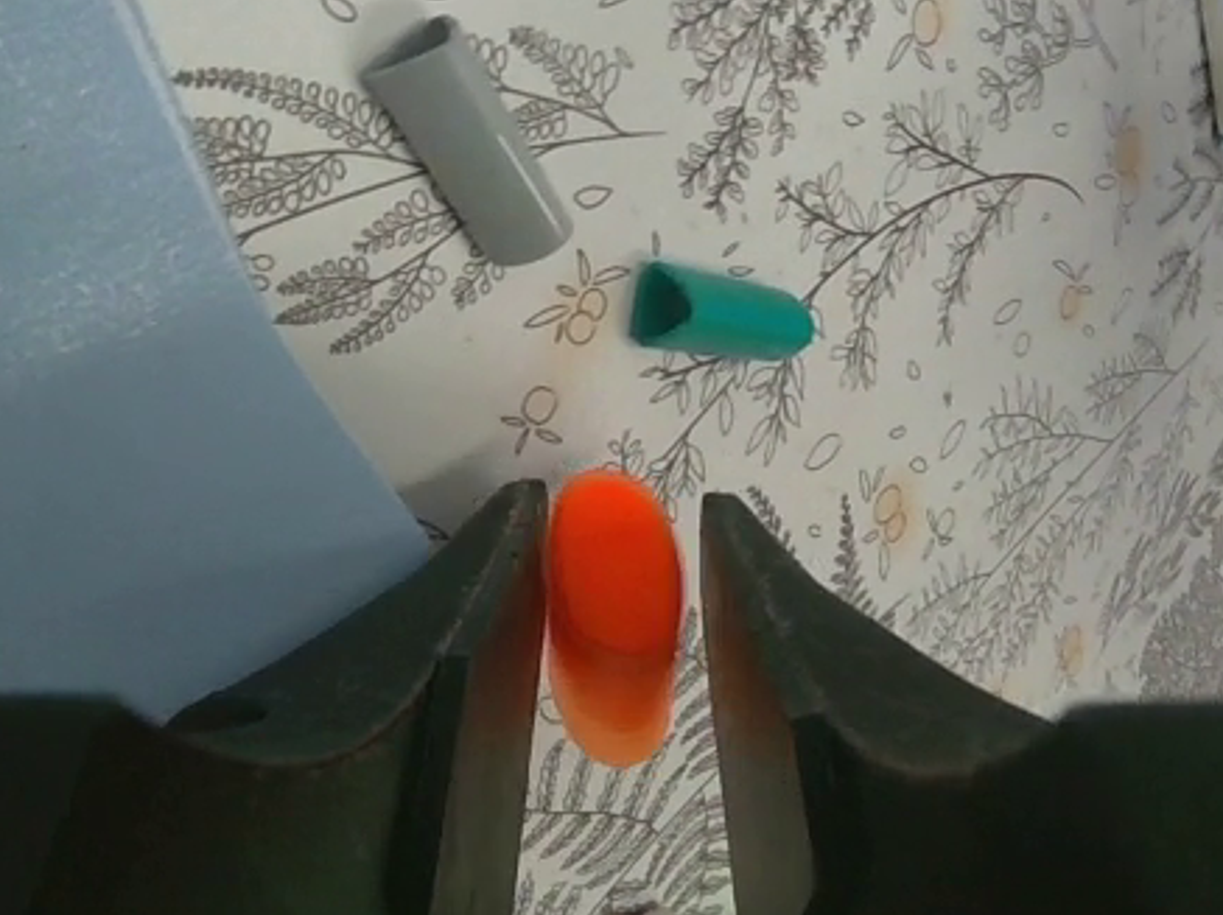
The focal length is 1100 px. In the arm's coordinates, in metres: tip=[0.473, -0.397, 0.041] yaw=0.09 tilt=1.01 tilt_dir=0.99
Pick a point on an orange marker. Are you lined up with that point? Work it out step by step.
Orange marker: at (611, 544)
Spot straight below the gripper: (548, 491)
Error right in the image ≈ -0.012 m (as if seen from straight overhead; perspective puts the point's pixel right of the landing spot)
Error up in the image ≈ 0.000 m
Image right, in the arm's axes = (cos(yaw), sin(yaw)) = (cos(0.09), sin(0.09)) = (0.996, 0.090)
Image up, in the arm's axes = (-sin(yaw), cos(yaw)) = (-0.090, 0.996)
Move = error right × image right + error up × image up = -0.012 × (0.996, 0.090) + 0.000 × (-0.090, 0.996) = (-0.012, -0.001) m
Goal = tip + move = (0.473, -0.397) + (-0.012, -0.001) = (0.461, -0.398) m
Distance to move = √((-0.012)² + (-0.001)²) = 0.012 m
Lined up (within 0.02 m)? 0.012 < 0.02, so yes
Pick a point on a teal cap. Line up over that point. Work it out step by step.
Teal cap: at (692, 311)
Spot straight below the gripper: (548, 491)
Error right in the image ≈ 0.016 m
Error up in the image ≈ 0.026 m
Image right, in the arm's axes = (cos(yaw), sin(yaw)) = (cos(0.09), sin(0.09)) = (0.996, 0.090)
Image up, in the arm's axes = (-sin(yaw), cos(yaw)) = (-0.090, 0.996)
Move = error right × image right + error up × image up = 0.016 × (0.996, 0.090) + 0.026 × (-0.090, 0.996) = (0.014, 0.027) m
Goal = tip + move = (0.473, -0.397) + (0.014, 0.027) = (0.487, -0.370) m
Distance to move = √(0.014² + 0.027²) = 0.030 m
Lined up already (within 0.02 m)? 0.030 ≥ 0.02, so no
